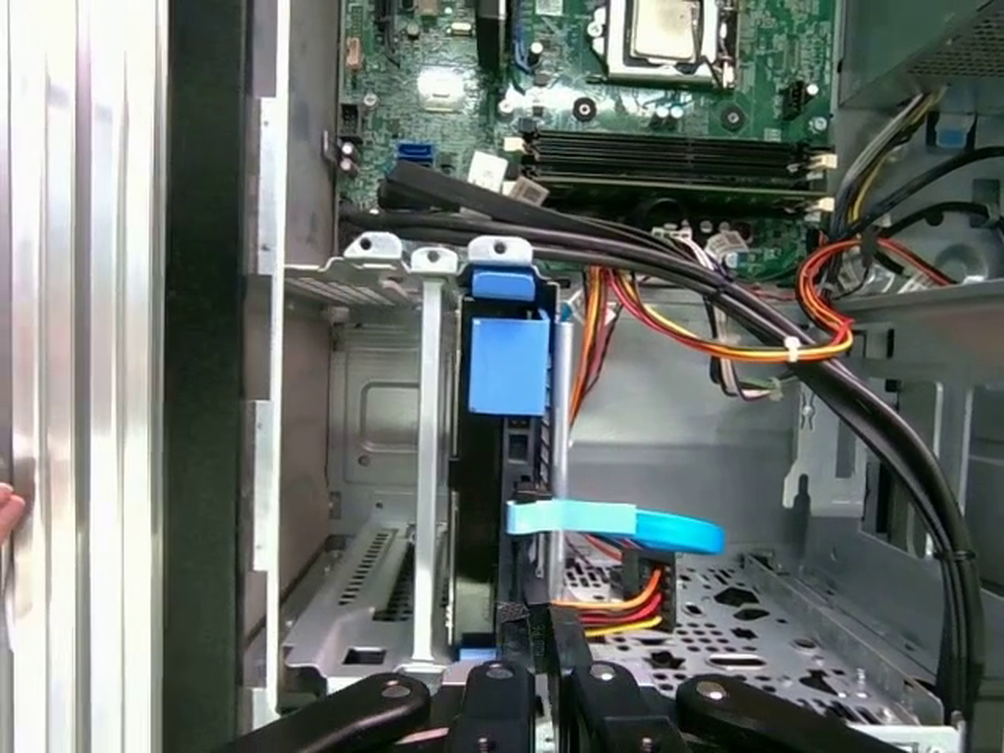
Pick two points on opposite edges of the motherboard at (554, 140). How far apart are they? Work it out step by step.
True span ≈ 24.1 cm
Opposite edges: (341, 140), (829, 140)
Apparent span = 829 − 341 = 488 px
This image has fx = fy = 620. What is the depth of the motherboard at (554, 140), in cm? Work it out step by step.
Distance from the camera = focal length × true span ÷ apparent span = 620 × 24.1 ÷ 488 = 30.6 cm
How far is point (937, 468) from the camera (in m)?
0.20
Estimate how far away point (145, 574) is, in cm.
32.7
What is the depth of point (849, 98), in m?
0.31
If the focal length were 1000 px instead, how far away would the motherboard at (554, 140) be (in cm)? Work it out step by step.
Distance from the camera = focal length × true span ÷ apparent span = 1000 × 24.1 ÷ 488 = 49.4 cm
